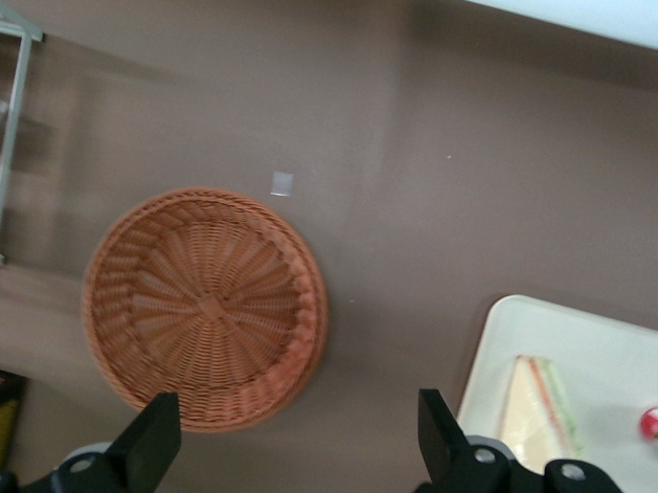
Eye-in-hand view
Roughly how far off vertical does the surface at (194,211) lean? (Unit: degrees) 32
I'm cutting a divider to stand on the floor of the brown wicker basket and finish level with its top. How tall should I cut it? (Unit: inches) 1.9
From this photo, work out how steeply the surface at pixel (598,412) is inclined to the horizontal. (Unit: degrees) 1
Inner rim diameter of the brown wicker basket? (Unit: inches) 10.8
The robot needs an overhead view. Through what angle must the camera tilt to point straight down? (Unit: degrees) 3
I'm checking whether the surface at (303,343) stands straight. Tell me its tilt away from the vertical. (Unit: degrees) 35
